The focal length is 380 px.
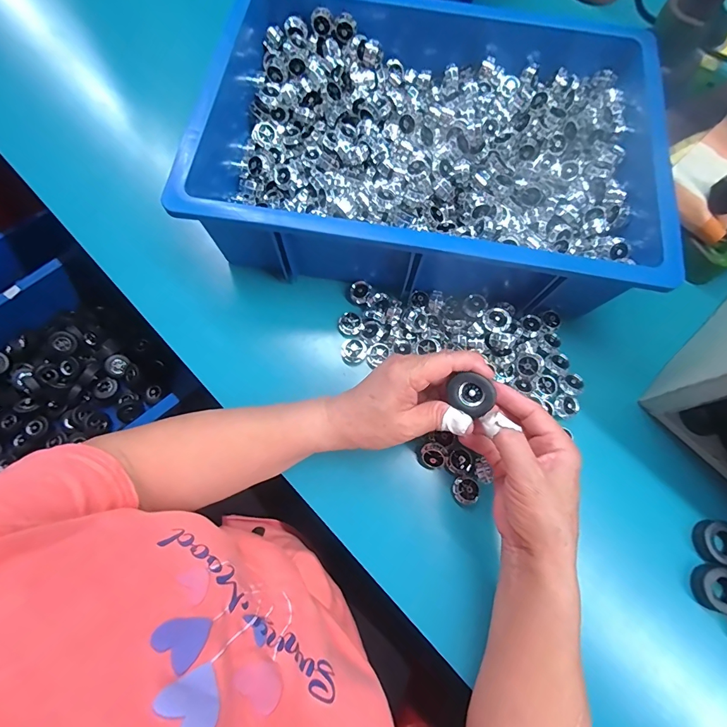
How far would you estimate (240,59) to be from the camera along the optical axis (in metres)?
0.438

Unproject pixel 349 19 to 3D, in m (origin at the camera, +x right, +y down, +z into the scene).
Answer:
(-0.015, -0.388, 0.432)

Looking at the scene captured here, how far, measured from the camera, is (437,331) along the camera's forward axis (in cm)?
39.8

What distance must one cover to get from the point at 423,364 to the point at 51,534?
0.836ft

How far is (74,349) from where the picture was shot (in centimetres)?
61.9

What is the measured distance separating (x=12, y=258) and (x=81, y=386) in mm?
738

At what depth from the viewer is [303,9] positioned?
1.448 ft

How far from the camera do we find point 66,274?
0.609 m

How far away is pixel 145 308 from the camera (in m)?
0.474

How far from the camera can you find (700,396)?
33.9cm

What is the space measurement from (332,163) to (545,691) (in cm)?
50.0

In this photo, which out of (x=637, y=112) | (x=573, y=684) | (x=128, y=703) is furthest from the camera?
(x=637, y=112)

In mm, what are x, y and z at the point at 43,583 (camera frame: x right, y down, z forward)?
(-157, 108, 189)

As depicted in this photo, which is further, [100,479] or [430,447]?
[430,447]

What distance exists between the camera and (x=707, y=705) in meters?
0.322

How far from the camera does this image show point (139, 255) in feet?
1.548

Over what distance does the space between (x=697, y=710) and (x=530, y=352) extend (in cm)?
32.8

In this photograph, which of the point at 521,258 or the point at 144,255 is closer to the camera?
the point at 521,258

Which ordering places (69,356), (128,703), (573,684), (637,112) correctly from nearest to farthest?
(128,703), (573,684), (637,112), (69,356)

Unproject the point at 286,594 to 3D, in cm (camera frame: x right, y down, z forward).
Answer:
(-5.8, 17.5, 29.1)

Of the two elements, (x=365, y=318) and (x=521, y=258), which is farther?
(x=365, y=318)

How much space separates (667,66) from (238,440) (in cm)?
64.4

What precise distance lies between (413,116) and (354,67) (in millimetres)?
90
